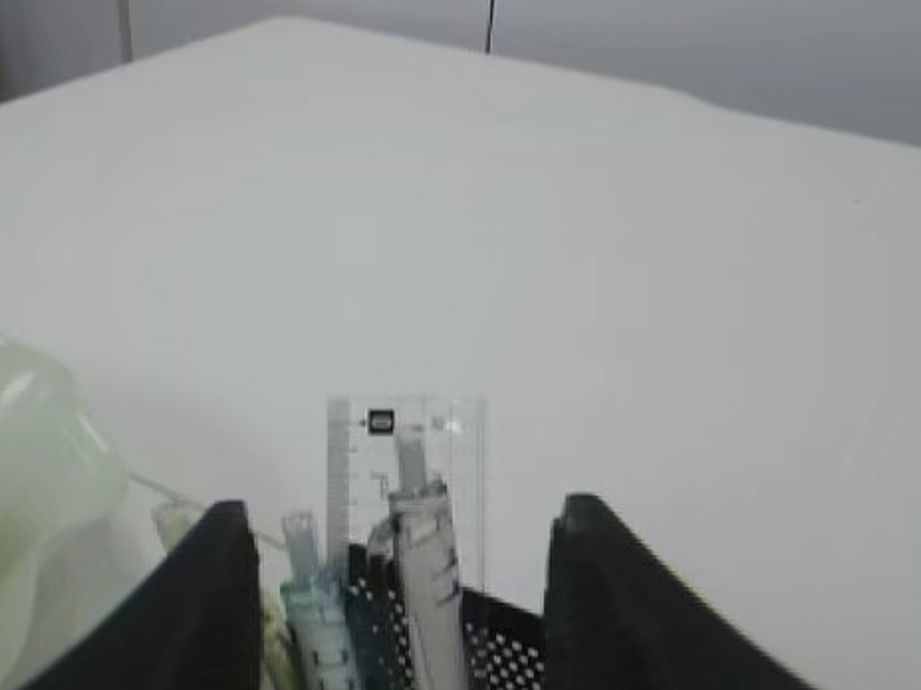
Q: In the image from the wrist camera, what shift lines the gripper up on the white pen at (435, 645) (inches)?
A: right 0.3 inches; down 1.7 inches
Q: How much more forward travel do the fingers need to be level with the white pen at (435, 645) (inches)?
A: 1.0 inches
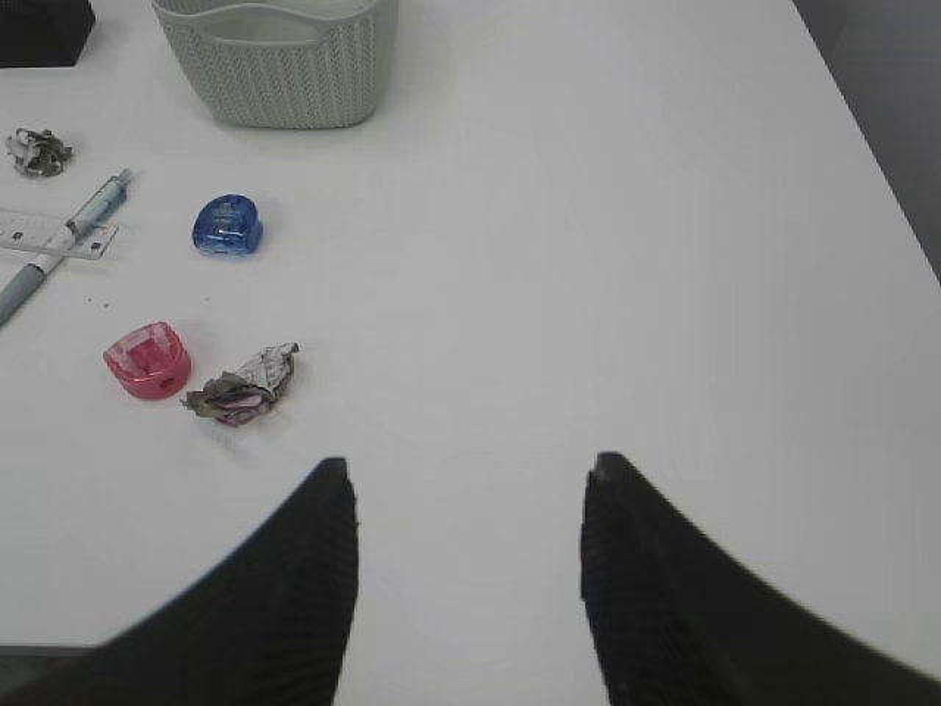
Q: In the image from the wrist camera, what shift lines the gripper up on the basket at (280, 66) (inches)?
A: left 4.5 inches; up 1.2 inches
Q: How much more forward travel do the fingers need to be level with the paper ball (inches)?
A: 8.8 inches
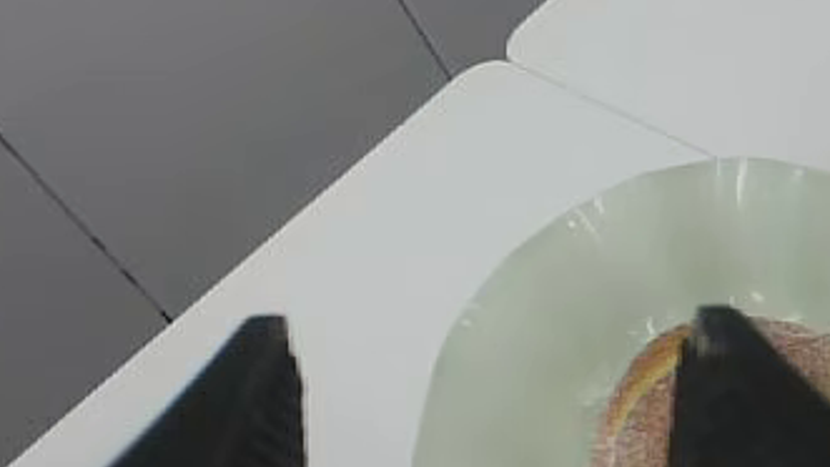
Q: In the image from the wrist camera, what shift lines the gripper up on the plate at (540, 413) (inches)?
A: right 1.2 inches; down 10.8 inches
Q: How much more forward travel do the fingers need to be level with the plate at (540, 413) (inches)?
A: 12.8 inches
